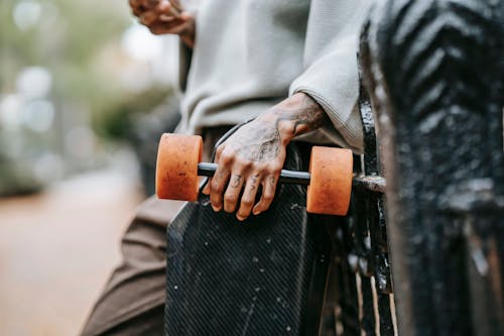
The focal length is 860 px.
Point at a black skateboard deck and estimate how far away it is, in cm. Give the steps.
Position in the image: (248, 268)
Opposite edges: (167, 299), (329, 238)
Size in the image = sqrt((329 - 167)^2 + (299 - 238)^2) = 173 px
Real size ≈ 22.8 cm
Depth = focal length * real size / size in the image = 860 * 22.8 / 173 = 113.3 cm
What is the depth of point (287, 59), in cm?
129.9
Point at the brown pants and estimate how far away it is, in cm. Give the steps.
Position in the image: (140, 269)
Opposite edges: (114, 334), (207, 130)
Size in the image = sqrt((207 - 114)^2 + (334 - 130)^2) = 224 px
Real size ≈ 35.5 cm
Depth = focal length * real size / size in the image = 860 * 35.5 / 224 = 136.3 cm
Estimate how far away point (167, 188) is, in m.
1.09
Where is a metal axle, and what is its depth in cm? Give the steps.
Position in the image: (283, 175)
Opposite edges: (198, 169), (308, 179)
Size in the image = sqrt((308 - 198)^2 + (179 - 169)^2) = 110 px
Real size ≈ 14.1 cm
Depth = focal length * real size / size in the image = 860 * 14.1 / 110 = 110.2 cm
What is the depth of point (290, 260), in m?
1.13
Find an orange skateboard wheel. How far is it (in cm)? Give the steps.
Position in the image: (330, 181)
Opposite edges: (327, 214), (333, 148)
Size in the image = sqrt((333 - 327)^2 + (214 - 148)^2) = 66 px
Real size ≈ 8.2 cm
Depth = focal length * real size / size in the image = 860 * 8.2 / 66 = 106.8 cm
